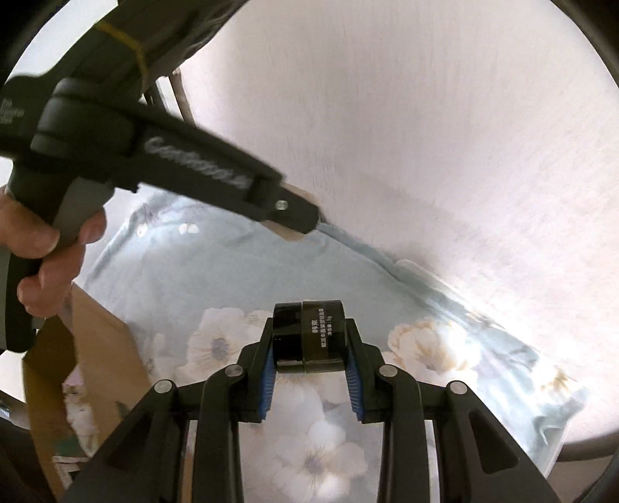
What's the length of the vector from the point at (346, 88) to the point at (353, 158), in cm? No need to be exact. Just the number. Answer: 7
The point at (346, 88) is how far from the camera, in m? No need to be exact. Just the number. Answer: 0.16
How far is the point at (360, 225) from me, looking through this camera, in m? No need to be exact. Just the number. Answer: 0.26
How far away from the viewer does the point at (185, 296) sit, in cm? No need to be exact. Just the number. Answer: 26
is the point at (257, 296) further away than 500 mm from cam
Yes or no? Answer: No
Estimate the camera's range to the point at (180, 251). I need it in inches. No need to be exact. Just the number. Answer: 12
